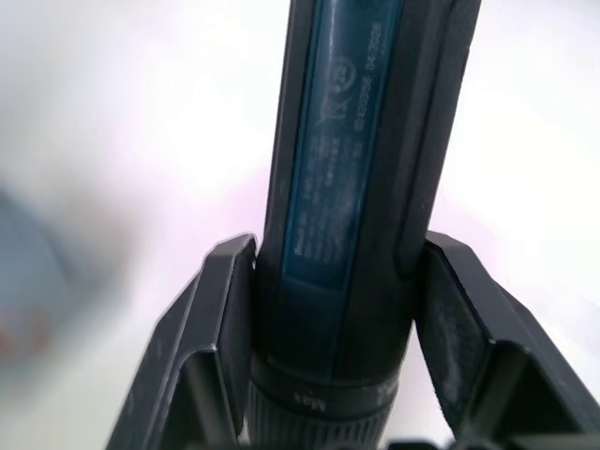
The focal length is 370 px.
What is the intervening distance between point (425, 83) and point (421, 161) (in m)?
0.01

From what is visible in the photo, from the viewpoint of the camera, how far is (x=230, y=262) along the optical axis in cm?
7.4

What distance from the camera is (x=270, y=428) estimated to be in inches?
3.31

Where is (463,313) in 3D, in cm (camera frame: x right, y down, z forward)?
(2.8, 1.5, 6.2)

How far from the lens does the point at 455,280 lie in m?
0.07

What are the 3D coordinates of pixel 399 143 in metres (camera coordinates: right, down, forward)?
(0.018, -0.014, 0.064)

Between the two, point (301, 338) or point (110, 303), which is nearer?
point (301, 338)

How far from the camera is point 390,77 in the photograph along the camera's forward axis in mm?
61

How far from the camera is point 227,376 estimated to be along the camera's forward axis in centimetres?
6.3

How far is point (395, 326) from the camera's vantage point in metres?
0.08

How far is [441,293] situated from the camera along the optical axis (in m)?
0.07

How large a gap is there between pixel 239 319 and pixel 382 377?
34 mm

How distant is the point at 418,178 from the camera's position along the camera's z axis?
0.07 metres

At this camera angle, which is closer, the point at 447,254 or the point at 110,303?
the point at 447,254

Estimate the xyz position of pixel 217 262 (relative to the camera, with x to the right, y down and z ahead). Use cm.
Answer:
(-1.6, 0.8, 7.4)

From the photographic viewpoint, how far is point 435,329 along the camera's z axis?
73 millimetres

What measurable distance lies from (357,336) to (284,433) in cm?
3.1

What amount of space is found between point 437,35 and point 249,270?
0.189 ft
